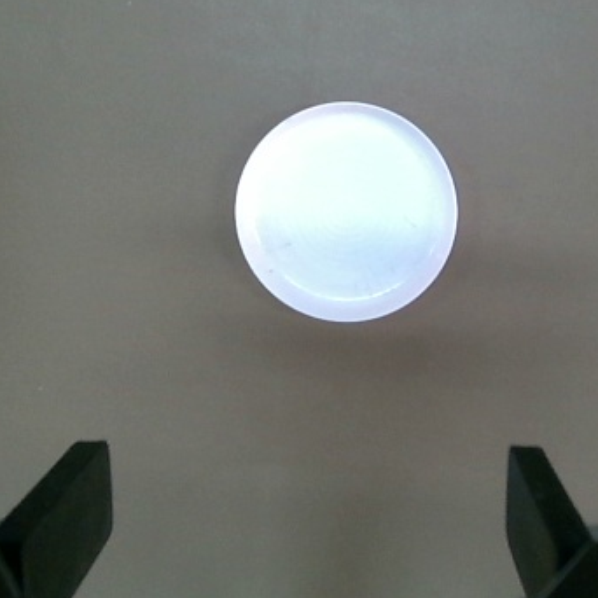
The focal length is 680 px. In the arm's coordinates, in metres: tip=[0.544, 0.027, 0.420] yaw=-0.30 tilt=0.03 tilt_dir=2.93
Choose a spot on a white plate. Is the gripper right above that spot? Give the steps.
White plate: at (345, 205)
Where the gripper would land: (355, 229)
Error right in the image ≈ -0.008 m
Error up in the image ≈ 0.020 m
Image right, in the arm's axes = (cos(yaw), sin(yaw)) = (cos(-0.30), sin(-0.30)) = (0.955, -0.296)
Image up, in the arm's axes = (-sin(yaw), cos(yaw)) = (0.296, 0.955)
Move = error right × image right + error up × image up = -0.008 × (0.955, -0.296) + 0.020 × (0.296, 0.955) = (-0.002, 0.021) m
New position = tip + move = (0.544, 0.027) + (-0.002, 0.021) = (0.542, 0.048) m
Length of the move = √((-0.002)² + 0.021²) = 0.021 m
Lined up (within 0.02 m)? 0.021 ≥ 0.02, so no
